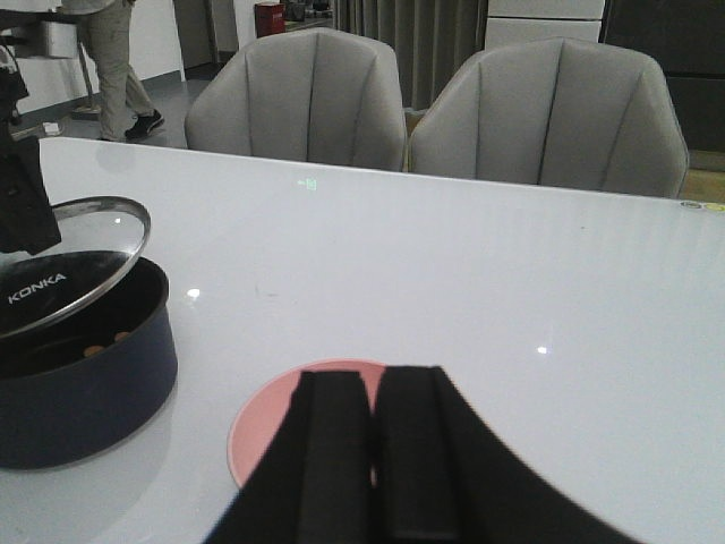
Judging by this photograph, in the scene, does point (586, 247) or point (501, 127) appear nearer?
point (586, 247)

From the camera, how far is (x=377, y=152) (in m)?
1.11

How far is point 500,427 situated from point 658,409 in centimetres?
12.8

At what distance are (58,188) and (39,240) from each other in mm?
552

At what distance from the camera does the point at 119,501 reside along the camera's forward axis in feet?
1.20

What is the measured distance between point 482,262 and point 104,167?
0.66 meters

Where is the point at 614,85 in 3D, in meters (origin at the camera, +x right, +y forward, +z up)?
(0.459, 1.011, 0.311)

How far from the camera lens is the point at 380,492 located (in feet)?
0.28

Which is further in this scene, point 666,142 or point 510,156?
point 510,156

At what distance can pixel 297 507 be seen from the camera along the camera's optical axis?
2.92 inches

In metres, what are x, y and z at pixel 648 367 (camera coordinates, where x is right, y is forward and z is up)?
(0.246, 0.479, -0.093)

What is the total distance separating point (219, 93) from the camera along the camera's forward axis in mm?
1195

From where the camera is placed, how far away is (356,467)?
0.270 ft

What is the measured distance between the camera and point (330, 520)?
0.07 metres

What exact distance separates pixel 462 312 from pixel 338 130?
741mm

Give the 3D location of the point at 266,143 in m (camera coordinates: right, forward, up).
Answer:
(-0.207, 1.250, 0.259)

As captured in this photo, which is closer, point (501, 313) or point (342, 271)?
point (501, 313)

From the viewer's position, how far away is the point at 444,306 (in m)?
0.56

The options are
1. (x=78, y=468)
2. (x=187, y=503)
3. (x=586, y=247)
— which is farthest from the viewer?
(x=586, y=247)

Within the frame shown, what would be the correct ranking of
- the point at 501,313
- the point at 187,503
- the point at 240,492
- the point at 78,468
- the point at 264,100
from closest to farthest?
the point at 240,492, the point at 187,503, the point at 78,468, the point at 501,313, the point at 264,100

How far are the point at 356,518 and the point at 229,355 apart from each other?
17.39 inches

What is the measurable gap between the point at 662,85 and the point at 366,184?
0.56m

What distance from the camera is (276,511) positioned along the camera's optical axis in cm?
7.2
